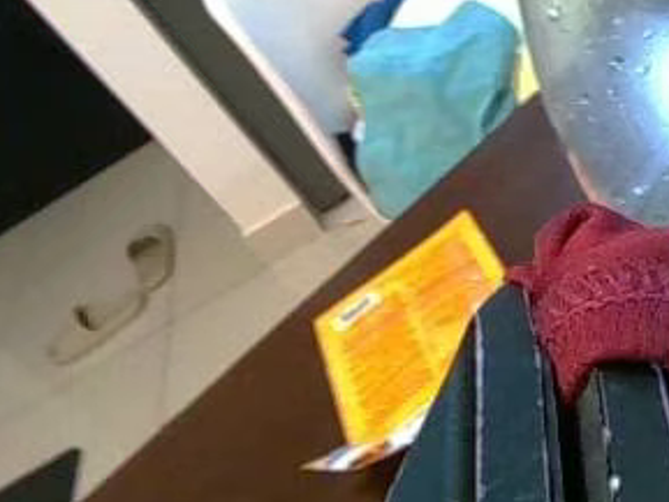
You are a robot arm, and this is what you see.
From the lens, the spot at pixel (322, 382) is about 561 millimetres away.
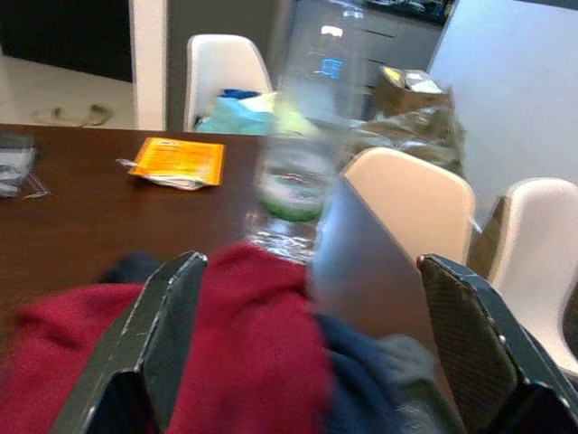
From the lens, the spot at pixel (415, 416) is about 280 millimetres away.
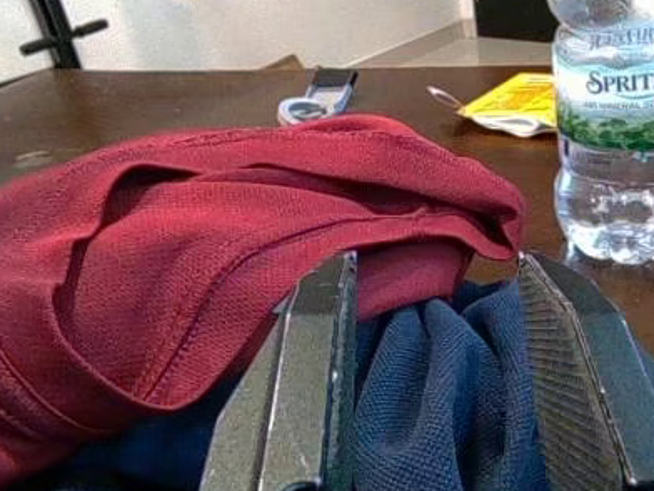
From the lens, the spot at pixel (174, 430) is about 198 millimetres away.
